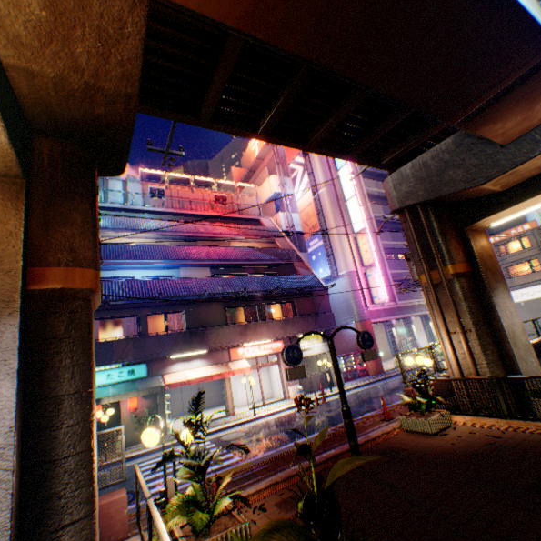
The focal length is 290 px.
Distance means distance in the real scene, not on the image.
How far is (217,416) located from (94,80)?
18062mm

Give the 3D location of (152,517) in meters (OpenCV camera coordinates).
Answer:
(-1.82, 3.82, 4.50)

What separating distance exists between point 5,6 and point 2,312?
11.1ft

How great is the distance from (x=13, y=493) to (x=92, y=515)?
3.63ft

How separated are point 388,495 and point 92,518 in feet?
16.7

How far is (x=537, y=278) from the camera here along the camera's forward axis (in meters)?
33.7

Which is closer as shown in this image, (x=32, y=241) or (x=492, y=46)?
(x=32, y=241)

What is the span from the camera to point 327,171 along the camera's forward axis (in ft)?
96.0

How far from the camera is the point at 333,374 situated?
21.9 meters

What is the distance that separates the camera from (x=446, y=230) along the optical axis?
34.9 feet

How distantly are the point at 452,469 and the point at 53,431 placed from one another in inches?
292

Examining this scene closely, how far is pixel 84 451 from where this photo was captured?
13.5 feet

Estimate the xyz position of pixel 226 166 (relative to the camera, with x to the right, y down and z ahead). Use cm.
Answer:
(-1099, -2633, 7471)

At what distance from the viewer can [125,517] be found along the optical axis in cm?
602

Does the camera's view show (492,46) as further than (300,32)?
Yes

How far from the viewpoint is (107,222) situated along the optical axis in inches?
849

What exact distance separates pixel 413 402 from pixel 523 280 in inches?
1463

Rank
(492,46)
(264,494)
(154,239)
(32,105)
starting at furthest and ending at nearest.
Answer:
(154,239) > (264,494) > (492,46) > (32,105)

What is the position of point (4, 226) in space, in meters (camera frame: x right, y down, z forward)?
(-3.70, -0.60, 4.16)

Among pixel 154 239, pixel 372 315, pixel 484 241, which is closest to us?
pixel 484 241

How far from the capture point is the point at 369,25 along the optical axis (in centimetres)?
457

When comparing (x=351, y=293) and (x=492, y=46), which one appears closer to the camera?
(x=492, y=46)

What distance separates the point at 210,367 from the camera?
1784 centimetres
